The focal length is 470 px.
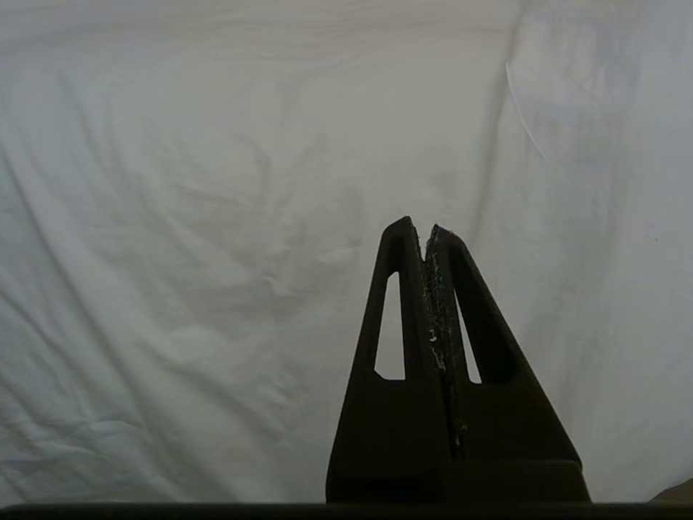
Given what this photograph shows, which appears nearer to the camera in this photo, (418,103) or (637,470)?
(637,470)

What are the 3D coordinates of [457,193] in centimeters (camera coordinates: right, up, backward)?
(7.5, 4.5, -30.9)

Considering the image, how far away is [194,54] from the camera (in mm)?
397

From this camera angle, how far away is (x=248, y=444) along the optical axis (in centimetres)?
37.6

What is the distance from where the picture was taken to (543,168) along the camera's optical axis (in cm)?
28.2

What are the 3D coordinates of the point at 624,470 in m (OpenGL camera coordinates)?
(0.167, -0.127, -0.261)

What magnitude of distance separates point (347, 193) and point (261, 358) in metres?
0.14

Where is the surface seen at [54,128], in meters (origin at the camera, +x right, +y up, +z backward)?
(-0.218, 0.099, -0.366)

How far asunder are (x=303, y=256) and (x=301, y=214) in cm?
2.9

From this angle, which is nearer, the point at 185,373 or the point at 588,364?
the point at 588,364

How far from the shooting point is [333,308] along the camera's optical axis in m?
0.33

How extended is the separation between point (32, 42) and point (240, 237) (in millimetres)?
292

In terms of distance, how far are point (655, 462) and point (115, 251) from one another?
1.257 ft

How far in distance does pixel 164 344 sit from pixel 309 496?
0.534 ft

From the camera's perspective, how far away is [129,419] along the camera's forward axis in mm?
373

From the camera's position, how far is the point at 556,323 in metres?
0.27

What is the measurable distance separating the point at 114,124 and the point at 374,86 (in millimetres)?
196

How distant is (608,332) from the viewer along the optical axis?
0.26 m

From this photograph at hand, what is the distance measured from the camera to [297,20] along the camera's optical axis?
48.3 cm

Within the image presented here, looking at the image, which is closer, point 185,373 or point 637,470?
point 637,470

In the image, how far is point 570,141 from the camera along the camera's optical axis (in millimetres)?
277
